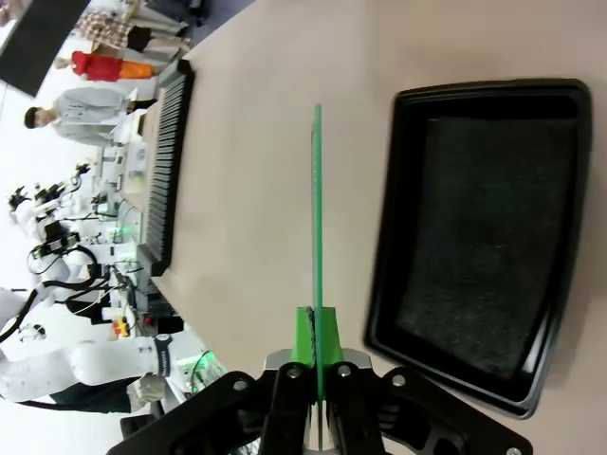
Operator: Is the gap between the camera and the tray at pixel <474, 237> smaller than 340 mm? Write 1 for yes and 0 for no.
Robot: 1
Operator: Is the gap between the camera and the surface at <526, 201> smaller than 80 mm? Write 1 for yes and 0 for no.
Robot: 0
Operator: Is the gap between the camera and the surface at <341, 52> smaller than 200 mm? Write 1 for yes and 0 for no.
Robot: 0
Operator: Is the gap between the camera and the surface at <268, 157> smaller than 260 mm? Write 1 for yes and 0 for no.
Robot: 0
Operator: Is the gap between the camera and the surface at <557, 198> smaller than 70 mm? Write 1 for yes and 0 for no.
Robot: 0
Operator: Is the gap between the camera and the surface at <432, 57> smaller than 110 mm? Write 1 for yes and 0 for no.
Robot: 0
